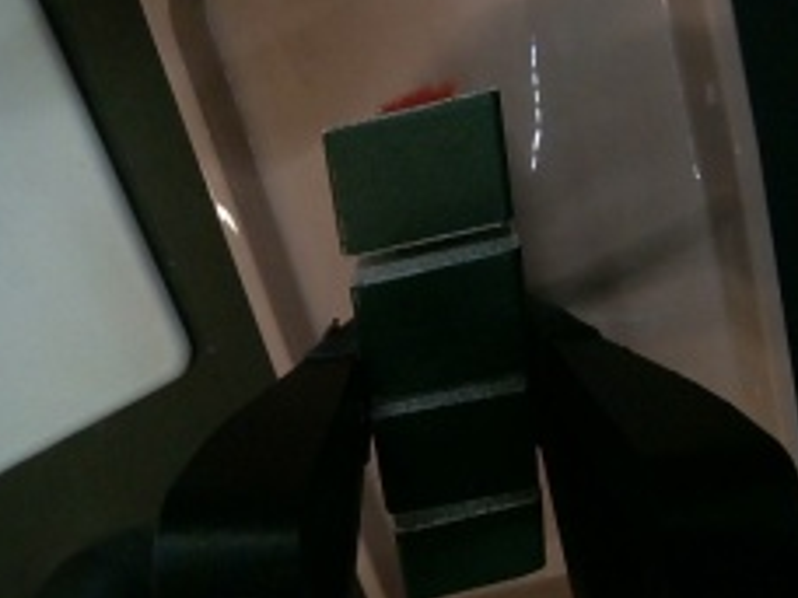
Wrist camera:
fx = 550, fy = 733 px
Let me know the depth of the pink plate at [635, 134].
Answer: 6.6 inches.
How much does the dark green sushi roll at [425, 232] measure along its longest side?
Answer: 1.4 inches.
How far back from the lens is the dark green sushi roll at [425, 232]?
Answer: 4.5 inches.
